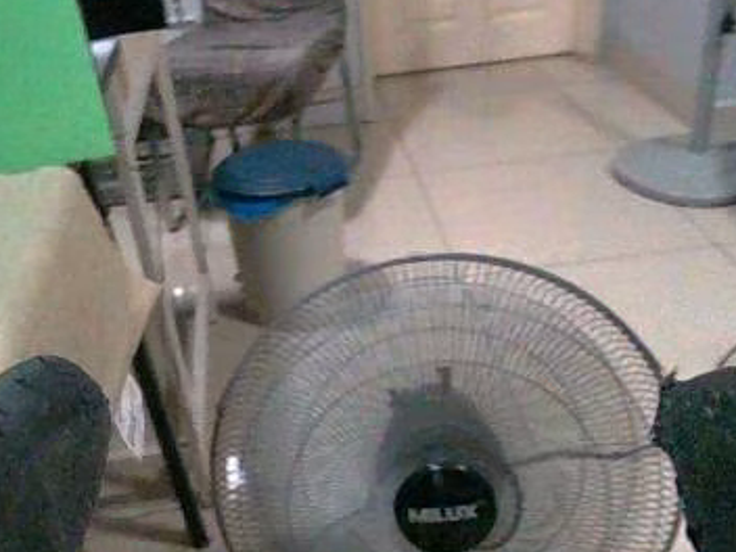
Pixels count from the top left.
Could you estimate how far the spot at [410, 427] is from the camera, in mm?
791 mm
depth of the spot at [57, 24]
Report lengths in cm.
55.0 cm
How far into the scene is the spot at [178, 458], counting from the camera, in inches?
39.2 in
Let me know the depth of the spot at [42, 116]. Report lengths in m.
0.578 m
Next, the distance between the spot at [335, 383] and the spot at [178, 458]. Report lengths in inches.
12.6 in
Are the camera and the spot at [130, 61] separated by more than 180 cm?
no
